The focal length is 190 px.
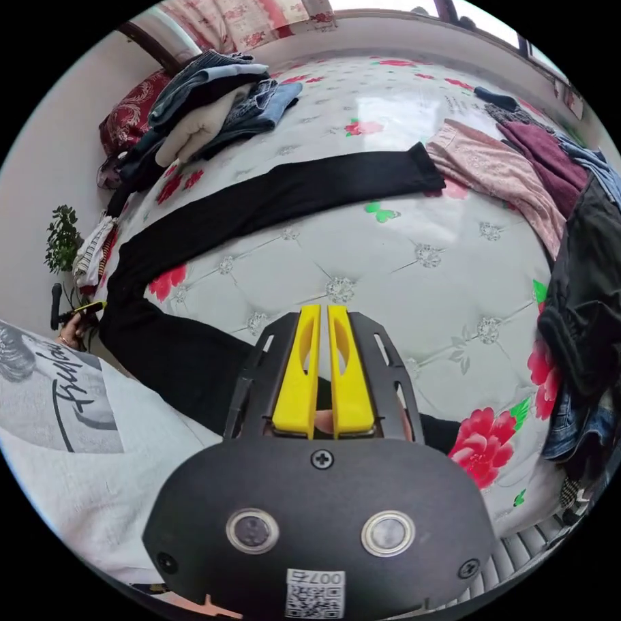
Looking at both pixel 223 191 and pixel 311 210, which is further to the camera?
pixel 223 191

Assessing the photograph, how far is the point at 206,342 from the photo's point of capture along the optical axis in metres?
0.260

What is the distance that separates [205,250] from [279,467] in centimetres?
35.5

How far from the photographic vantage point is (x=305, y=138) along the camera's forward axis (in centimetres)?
31.1

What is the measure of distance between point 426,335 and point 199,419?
334 millimetres

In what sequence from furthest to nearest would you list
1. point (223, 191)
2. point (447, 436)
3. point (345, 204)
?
1. point (223, 191)
2. point (345, 204)
3. point (447, 436)

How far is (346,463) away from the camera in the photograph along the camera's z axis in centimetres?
4.2

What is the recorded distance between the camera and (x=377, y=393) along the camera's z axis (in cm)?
6.5

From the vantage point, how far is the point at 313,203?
0.260 metres

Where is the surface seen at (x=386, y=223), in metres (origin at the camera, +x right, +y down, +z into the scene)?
(0.101, -0.116, 0.226)

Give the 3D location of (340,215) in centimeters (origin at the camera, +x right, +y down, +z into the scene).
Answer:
(4.1, -13.4, 24.7)

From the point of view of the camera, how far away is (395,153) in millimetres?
242

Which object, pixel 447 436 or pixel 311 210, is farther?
pixel 311 210

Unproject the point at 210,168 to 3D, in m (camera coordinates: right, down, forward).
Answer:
(-0.276, -0.385, 0.397)

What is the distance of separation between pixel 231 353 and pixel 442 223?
1.103ft

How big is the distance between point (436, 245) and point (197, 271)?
0.375m

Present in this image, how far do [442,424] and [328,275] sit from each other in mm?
217

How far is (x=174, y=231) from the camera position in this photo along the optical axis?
363mm

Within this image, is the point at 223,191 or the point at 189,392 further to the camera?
the point at 223,191

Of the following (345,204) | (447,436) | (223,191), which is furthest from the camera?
(223,191)

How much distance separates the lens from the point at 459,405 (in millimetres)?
161

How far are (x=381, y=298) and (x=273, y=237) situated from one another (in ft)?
0.580

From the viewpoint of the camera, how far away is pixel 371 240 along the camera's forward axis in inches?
8.96
